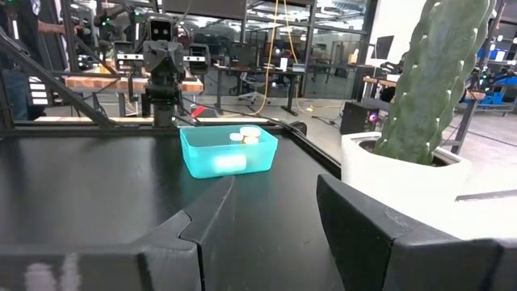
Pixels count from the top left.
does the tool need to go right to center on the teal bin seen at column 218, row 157 no
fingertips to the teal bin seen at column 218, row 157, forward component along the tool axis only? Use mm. About 356 mm along the axis.
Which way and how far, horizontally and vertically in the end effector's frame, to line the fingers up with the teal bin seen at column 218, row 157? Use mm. Go 83 mm to the left and 141 mm down.
